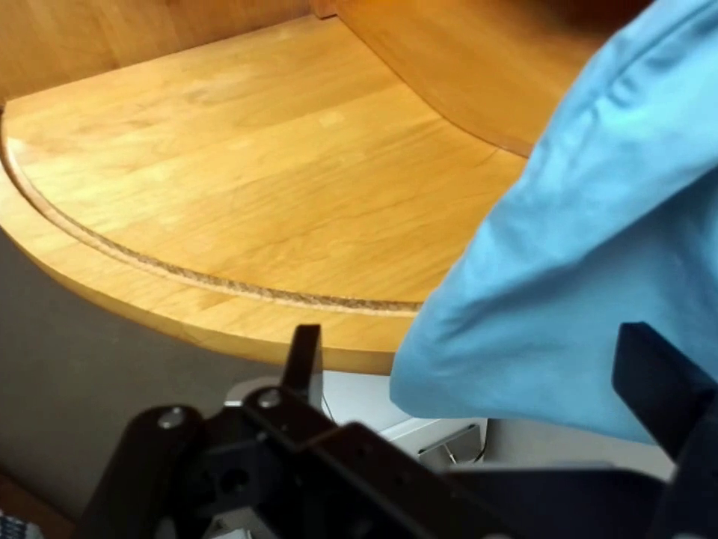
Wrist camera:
Depth estimate for point (389,63), please.
0.374 meters
Give me the direct distance from the light blue cloth at (598,292) to point (389,63).
0.261 meters
which is nearer, the light blue cloth at (598,292) or point (101,469)
the light blue cloth at (598,292)
What's the camera's distance to point (321,44)?
0.416 meters
Can you estimate how far point (229,261) is from point (15,418)?
1.636 meters
What distance is point (298,180) from the camera at?
0.297 meters
what depth is point (597,131) at
0.114 meters
Which one's nearer, point (15,418) or point (229,261)?
point (229,261)
